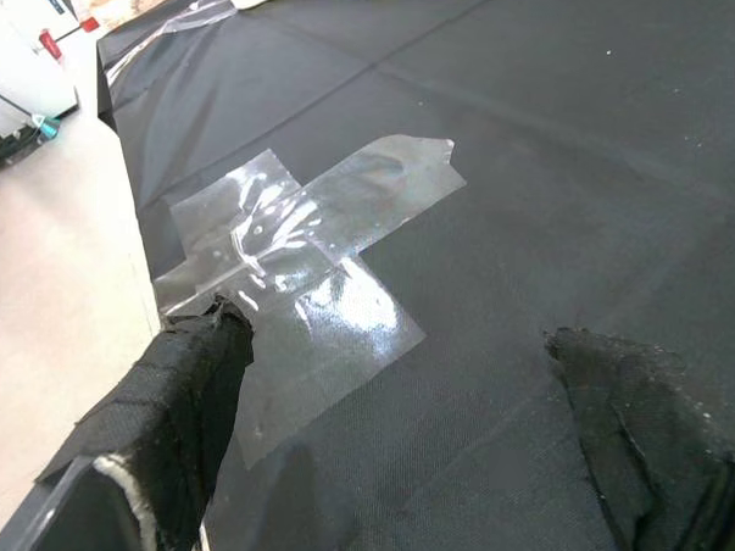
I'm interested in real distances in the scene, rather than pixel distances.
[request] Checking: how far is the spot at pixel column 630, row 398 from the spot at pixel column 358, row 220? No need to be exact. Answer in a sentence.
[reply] The distance is about 138 mm.
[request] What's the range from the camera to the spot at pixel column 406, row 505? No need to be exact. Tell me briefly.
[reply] Looks like 119 mm.
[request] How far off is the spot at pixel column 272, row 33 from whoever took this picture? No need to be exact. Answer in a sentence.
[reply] It's roughly 399 mm from the lens.
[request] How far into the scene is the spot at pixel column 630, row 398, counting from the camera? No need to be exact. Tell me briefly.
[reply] 76 mm, roughly.
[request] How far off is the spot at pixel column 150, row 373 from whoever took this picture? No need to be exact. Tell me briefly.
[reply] 72 mm, roughly.
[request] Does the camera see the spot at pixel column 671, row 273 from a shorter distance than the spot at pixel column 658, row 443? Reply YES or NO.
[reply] NO
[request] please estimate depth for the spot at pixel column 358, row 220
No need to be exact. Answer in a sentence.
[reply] It's about 200 mm away.
